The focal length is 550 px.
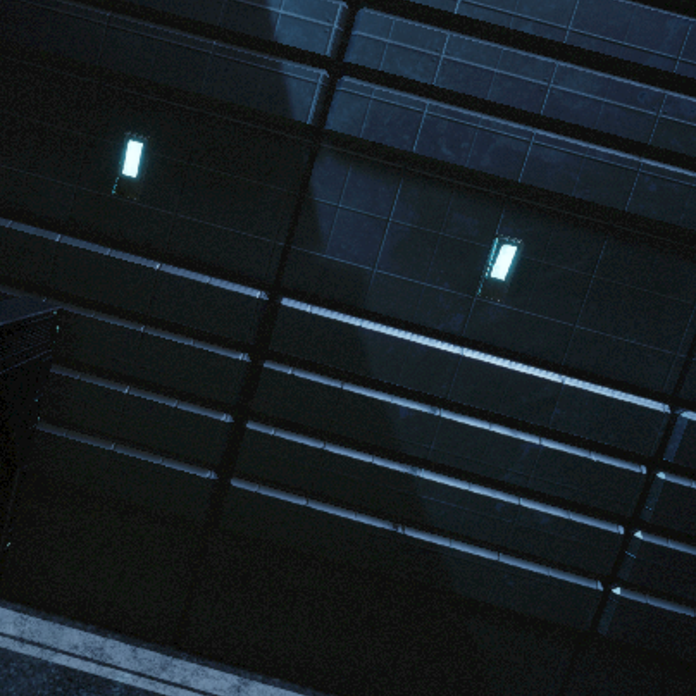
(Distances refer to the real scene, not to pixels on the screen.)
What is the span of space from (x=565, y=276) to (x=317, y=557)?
5.58m

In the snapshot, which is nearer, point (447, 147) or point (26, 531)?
point (447, 147)

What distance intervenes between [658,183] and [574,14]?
253 cm

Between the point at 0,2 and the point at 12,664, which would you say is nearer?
the point at 0,2

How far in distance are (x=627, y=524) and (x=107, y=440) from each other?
794cm

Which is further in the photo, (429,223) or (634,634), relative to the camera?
(634,634)

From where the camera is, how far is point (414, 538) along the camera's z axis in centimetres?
869

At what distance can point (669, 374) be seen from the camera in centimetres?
882

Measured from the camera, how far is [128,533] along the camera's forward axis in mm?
8457

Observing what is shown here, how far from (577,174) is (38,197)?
25.0 feet

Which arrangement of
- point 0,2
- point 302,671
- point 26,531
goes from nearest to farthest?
point 0,2 → point 26,531 → point 302,671

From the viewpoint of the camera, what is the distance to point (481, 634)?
9344 mm

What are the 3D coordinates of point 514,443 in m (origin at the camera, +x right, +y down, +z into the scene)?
(2.32, 1.33, 8.56)

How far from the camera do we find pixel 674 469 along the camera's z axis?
911cm

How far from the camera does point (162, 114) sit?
732 cm

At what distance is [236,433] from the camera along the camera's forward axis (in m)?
8.55

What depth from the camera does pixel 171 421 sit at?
7.97 meters

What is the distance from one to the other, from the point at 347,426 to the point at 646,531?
4.73 metres

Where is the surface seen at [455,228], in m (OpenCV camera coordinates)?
(1.48, -1.74, 8.08)

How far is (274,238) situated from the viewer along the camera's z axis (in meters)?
7.83

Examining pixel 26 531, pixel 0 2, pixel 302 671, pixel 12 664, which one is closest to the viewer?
pixel 0 2

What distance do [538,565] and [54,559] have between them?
7.44 metres

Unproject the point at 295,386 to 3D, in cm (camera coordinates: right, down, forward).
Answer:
(-81, 54, 806)
